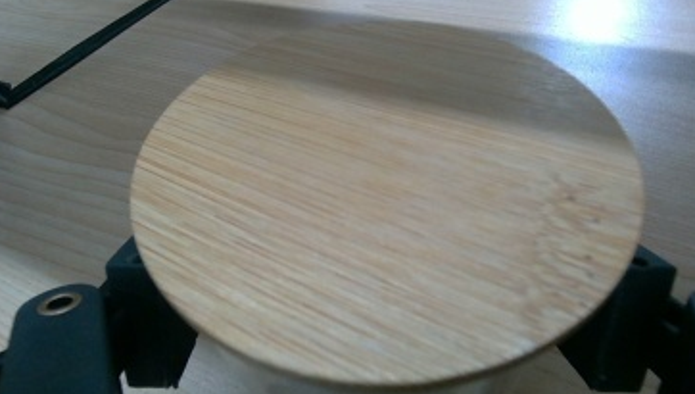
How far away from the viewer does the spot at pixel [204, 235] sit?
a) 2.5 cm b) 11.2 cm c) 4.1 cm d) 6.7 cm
d) 6.7 cm
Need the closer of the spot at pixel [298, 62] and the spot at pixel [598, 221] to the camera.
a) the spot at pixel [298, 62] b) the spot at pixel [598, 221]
b) the spot at pixel [598, 221]
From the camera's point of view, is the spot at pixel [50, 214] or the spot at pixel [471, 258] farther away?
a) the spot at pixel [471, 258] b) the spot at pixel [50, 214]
b) the spot at pixel [50, 214]
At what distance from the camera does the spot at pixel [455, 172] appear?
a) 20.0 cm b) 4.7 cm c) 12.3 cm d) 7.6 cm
d) 7.6 cm
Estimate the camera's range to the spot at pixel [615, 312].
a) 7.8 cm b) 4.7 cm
a) 7.8 cm
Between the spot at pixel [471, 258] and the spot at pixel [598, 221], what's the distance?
2.2 cm
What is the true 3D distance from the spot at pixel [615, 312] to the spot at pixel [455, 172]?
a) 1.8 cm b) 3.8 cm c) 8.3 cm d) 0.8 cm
b) 3.8 cm
